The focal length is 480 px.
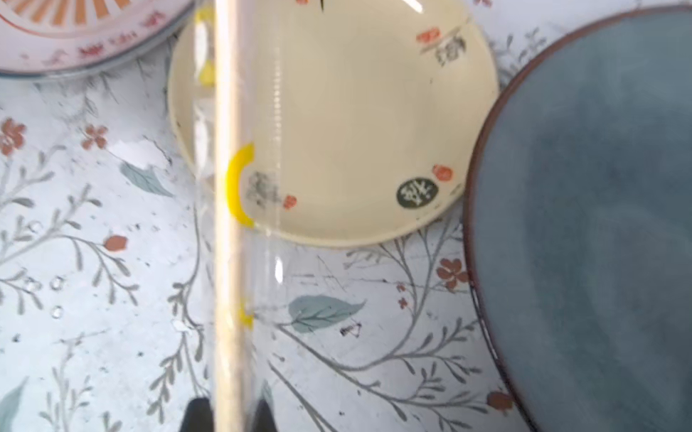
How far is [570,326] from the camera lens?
0.21 m

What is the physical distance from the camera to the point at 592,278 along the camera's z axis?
0.22 m

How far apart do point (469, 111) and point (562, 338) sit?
0.09 meters

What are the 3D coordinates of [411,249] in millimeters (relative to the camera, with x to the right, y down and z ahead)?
(26, 12, 226)

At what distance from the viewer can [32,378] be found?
18.6 cm

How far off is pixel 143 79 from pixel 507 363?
20.0cm

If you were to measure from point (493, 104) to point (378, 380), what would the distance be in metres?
0.12

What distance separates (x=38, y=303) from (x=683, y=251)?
27.2 centimetres

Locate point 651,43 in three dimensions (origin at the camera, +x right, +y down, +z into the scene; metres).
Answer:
(0.130, -0.073, 0.242)

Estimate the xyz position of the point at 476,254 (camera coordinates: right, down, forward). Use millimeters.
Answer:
(46, 12, 201)

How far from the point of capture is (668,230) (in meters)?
0.24

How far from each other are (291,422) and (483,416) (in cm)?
7.4

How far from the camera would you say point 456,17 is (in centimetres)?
24.6

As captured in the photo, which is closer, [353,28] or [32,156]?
[32,156]

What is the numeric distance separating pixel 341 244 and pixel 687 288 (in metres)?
0.14

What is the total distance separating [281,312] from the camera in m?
0.21

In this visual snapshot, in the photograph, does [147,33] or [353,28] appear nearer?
[147,33]

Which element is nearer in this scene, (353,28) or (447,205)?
(447,205)

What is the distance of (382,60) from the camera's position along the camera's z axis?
24.9 centimetres

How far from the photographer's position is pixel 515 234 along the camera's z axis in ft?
0.70

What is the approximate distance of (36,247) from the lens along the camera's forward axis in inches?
7.88
